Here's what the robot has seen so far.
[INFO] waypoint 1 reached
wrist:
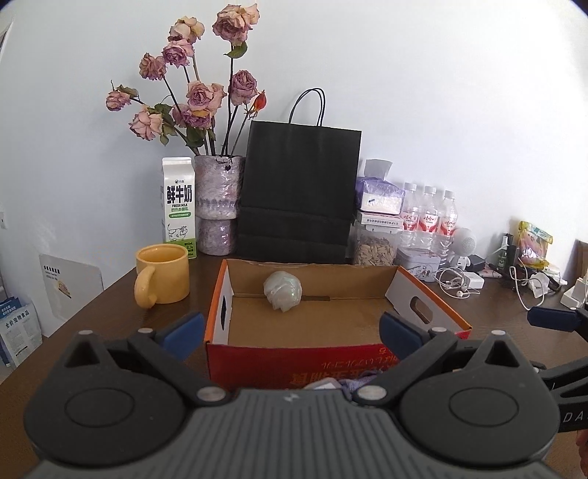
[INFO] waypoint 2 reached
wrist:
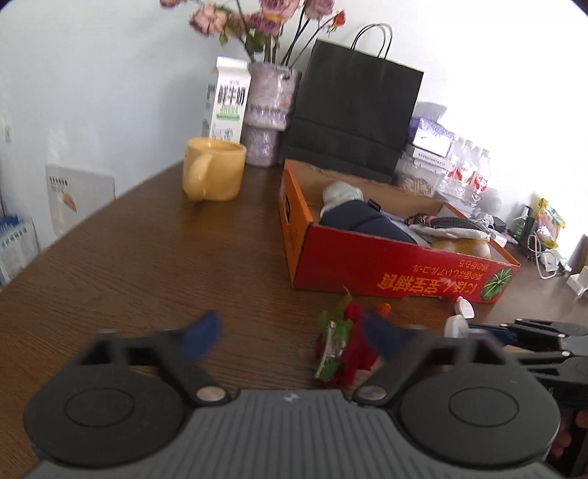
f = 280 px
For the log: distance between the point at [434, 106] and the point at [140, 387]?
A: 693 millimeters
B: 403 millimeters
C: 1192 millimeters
A
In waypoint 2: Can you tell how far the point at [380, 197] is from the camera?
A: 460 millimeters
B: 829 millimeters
A
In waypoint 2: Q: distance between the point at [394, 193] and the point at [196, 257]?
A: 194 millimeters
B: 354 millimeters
B
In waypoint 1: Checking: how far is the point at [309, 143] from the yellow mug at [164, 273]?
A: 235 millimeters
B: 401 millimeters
B
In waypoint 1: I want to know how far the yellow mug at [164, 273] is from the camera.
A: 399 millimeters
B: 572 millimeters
A
